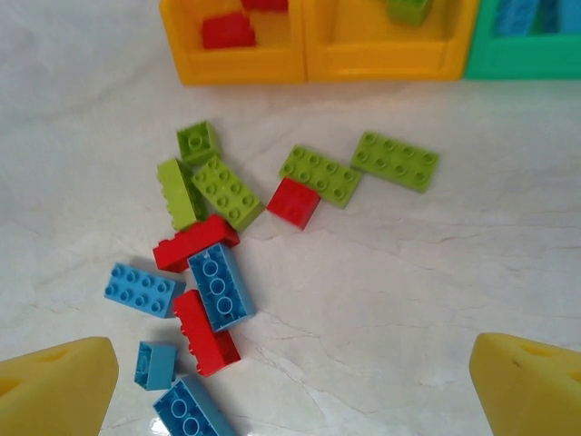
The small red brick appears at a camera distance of 287 mm.
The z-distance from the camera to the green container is 252 mm.
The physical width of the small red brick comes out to 35 mm.
